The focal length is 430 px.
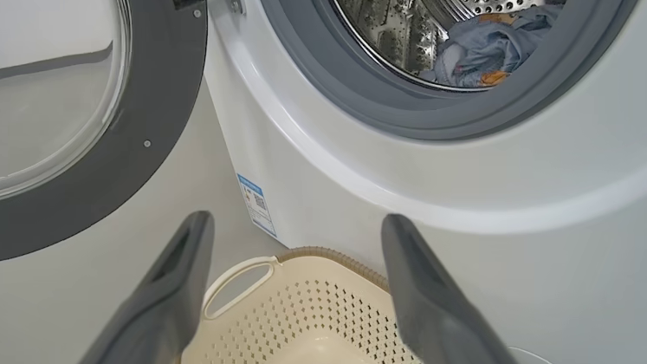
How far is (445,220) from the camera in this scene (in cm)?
37.3

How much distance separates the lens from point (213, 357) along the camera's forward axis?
0.46 metres

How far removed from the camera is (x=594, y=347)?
1.050ft

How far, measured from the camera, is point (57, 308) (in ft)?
2.03

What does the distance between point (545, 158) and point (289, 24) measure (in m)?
0.26

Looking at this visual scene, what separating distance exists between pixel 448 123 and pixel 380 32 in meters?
0.25

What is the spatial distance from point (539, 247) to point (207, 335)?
32.6 centimetres

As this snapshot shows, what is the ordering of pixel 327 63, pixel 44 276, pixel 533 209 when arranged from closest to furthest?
pixel 533 209, pixel 327 63, pixel 44 276

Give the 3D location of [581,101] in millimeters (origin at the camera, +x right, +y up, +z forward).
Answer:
(150, 47, 255)

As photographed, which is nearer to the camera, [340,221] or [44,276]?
[340,221]

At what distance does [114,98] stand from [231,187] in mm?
420

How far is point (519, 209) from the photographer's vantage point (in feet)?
1.05

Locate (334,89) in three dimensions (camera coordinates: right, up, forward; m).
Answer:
(0.012, 0.090, 0.411)

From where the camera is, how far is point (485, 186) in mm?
339

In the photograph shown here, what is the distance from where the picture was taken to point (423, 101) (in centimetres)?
36.5

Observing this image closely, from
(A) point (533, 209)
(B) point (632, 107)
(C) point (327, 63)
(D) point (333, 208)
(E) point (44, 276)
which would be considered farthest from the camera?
(E) point (44, 276)

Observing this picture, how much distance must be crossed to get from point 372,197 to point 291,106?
0.14 meters

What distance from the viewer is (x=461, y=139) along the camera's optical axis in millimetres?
336

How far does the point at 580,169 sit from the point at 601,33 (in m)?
0.09

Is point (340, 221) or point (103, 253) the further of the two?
point (103, 253)

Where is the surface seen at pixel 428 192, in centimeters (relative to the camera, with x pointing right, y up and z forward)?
(9.4, -1.0, 38.9)

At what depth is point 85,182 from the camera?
451 mm
